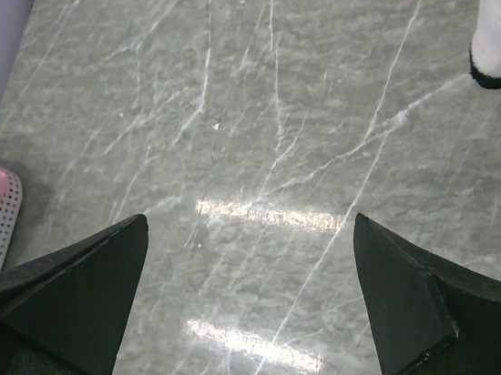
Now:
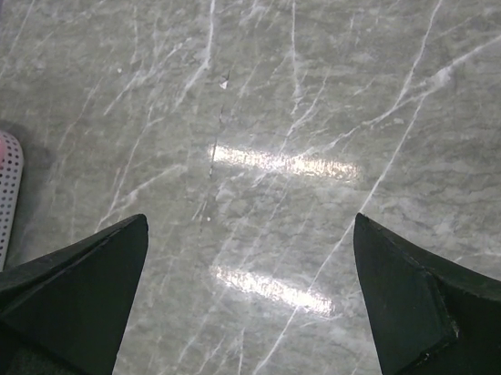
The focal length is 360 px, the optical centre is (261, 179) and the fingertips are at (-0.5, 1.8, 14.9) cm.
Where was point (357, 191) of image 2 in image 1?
[333, 215]
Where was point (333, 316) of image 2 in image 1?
[314, 331]
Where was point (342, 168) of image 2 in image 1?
[320, 196]
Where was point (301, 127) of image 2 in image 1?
[283, 161]
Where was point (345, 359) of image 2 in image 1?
[327, 374]
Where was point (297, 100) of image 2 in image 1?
[280, 138]
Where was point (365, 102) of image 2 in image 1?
[338, 139]
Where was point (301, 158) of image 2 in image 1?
[284, 188]
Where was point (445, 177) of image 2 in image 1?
[408, 201]
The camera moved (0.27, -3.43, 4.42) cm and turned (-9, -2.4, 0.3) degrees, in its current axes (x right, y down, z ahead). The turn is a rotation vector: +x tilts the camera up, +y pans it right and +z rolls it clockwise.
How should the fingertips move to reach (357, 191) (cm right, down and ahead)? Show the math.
Same point in image 1: (333, 215)
Lens distortion: small
Without the rotation = (333, 215) rotated by (9, 2.4, -0.3) degrees = (349, 158)
Disparity in y = 158 - 191 = -33 px
Pixels from centre = 158 - 179 = -21 px
Depth = (focal length * move down - pixels from centre * move ahead) / disparity = (360 * (-3.43) - (-21) * 4.42) / (-33) = (-1234.8 - (-92.82)) / (-33) = -1141.98 / (-33) = 34.6 cm
Right of the camera = (x - centre x) * depth / focal length = (357 - 261) * 34.6 / 360 = 9.2 cm
Down from the camera = (y - centre y) * depth / focal length = (191 - 179) * 34.6 / 360 = 1.2 cm
From the fingertips = (right, down, depth) - fingertips = (9.2, 1.2, 34.6) - (-0.5, 1.8, 14.9) = (9.7, -0.6, 19.7) cm
Would closing now pinch that exact spot? no
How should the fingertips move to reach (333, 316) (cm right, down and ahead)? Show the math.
Same point in image 1: (314, 331)
Lens distortion: small
Without the rotation = (314, 331) rotated by (9, 2.4, -0.3) degrees = (327, 269)
Disparity in y = 269 - 316 = -47 px
Pixels from centre = 269 - 179 = 90 px
Depth = (focal length * move down - pixels from centre * move ahead) / disparity = (360 * (-3.43) - 90 * 4.42) / (-47) = (-1234.8 - 397.8) / (-47) = -1632.6 / (-47) = 34.7 cm
Right of the camera ~ 7.1 cm
Down from the camera ~ 13.3 cm
From the fingertips = (right, down, depth) - fingertips = (7.1, 13.3, 34.7) - (-0.5, 1.8, 14.9) = (7.6, 11.5, 19.8) cm
Would closing now pinch that exact spot? no
